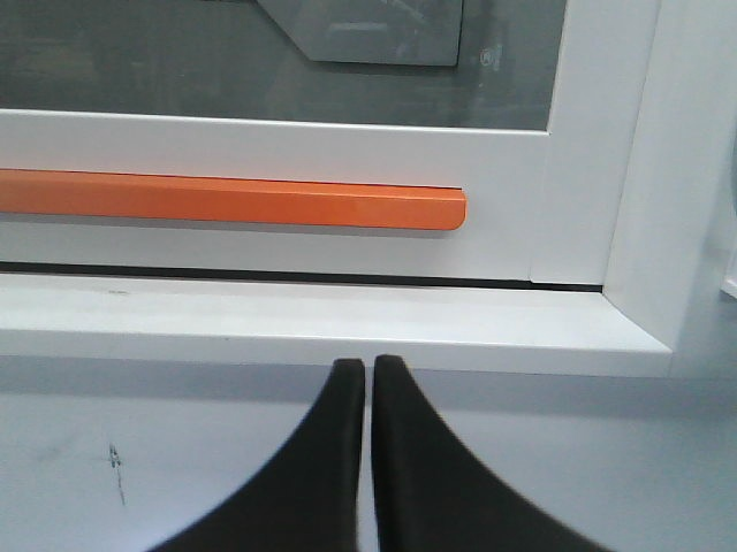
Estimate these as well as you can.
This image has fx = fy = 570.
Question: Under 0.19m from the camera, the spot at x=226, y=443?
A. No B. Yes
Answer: A

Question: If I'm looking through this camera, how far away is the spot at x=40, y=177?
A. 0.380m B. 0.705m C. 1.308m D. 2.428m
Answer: A

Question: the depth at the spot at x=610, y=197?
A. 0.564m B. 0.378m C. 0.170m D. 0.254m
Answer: B

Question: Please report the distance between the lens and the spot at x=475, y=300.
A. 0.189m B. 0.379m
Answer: B

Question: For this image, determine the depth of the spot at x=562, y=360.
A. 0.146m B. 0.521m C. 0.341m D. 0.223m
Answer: C

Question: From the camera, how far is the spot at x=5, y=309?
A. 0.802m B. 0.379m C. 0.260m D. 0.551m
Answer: B

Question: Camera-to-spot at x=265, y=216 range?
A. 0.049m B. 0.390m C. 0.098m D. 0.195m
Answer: B

